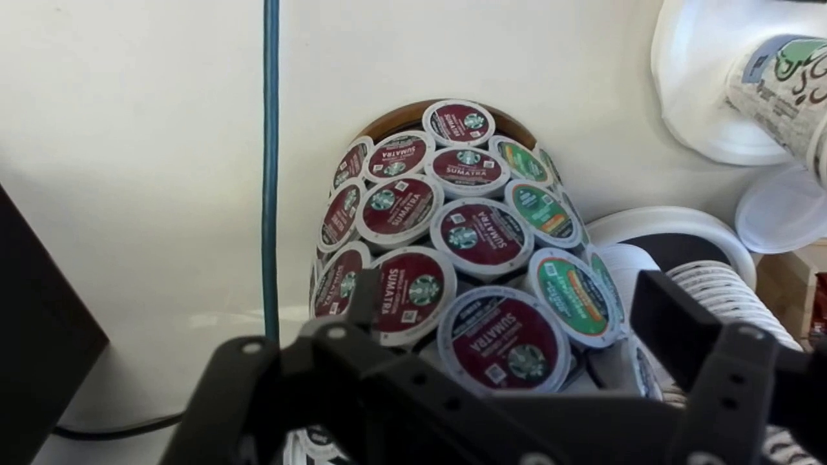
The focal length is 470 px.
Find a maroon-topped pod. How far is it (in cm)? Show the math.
Pixel: (507, 339)
Edges: (436, 342), (566, 337)
Span in pixels = sqrt((566 - 436)^2 + (342 - 337)^2) = 130 px
True span ≈ 5.1 cm
Distance = focal length * true span / span in pixels = 470 * 5.1 / 130 = 18.4 cm
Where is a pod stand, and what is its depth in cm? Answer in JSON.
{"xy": [395, 117], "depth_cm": 36.2}
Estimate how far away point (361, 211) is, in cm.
26.6
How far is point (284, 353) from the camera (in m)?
0.11
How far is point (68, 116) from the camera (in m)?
0.37
